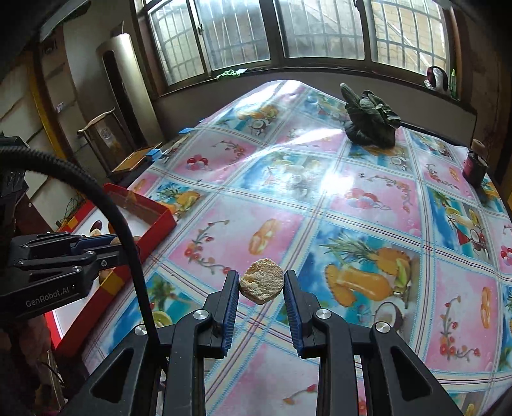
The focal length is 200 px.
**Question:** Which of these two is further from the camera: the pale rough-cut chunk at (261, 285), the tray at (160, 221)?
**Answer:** Of the pair the pale rough-cut chunk at (261, 285) and the tray at (160, 221), the one farther out is the tray.

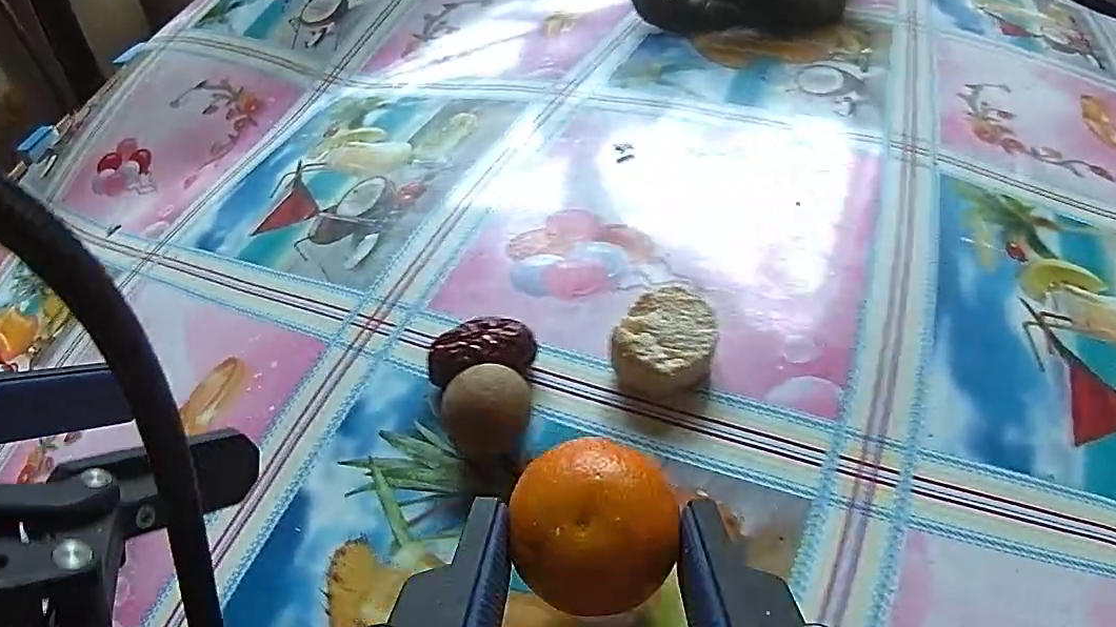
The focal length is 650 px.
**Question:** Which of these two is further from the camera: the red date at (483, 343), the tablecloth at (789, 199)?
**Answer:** Of the pair the red date at (483, 343) and the tablecloth at (789, 199), the one farther out is the tablecloth.

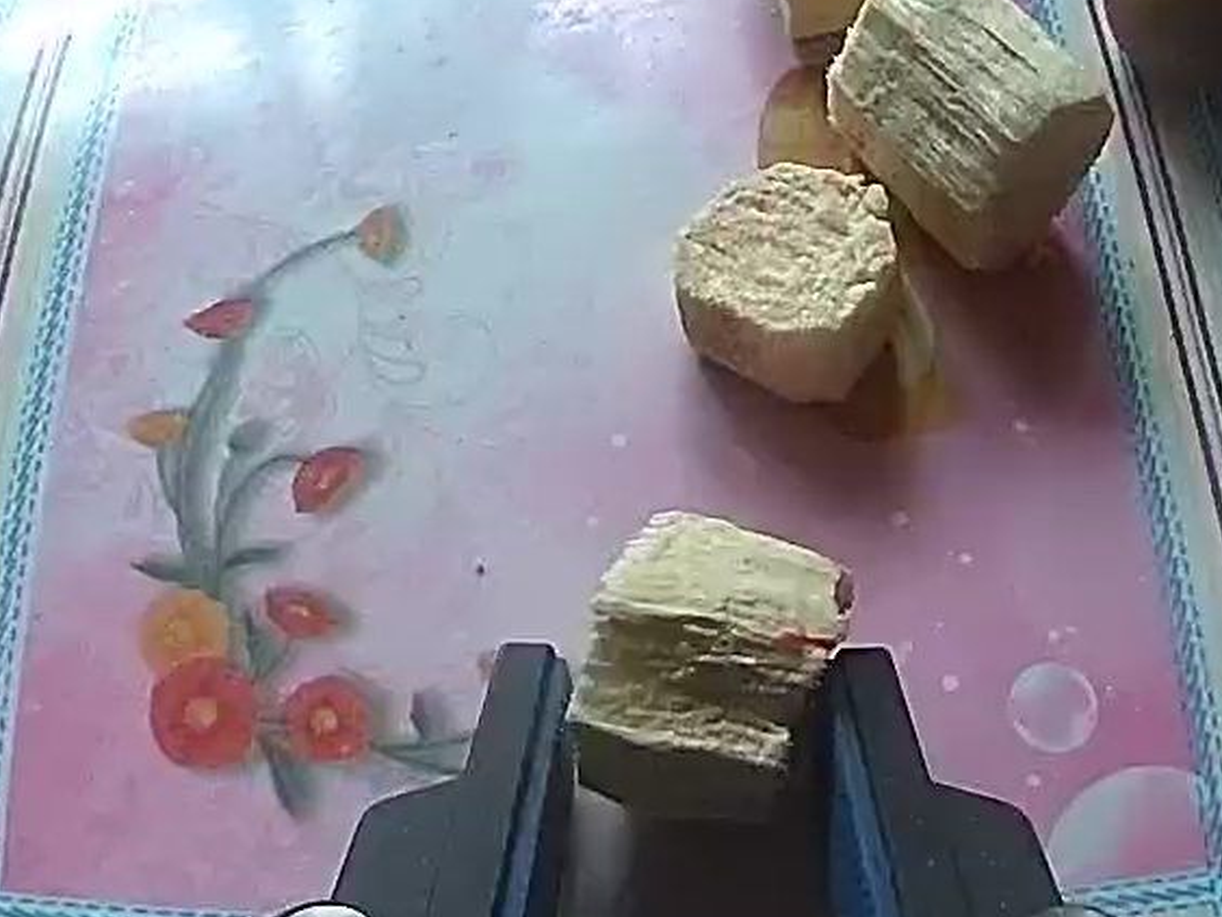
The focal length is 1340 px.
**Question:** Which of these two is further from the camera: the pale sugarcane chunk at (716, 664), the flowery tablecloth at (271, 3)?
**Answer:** Of the pair the pale sugarcane chunk at (716, 664) and the flowery tablecloth at (271, 3), the one farther out is the flowery tablecloth.

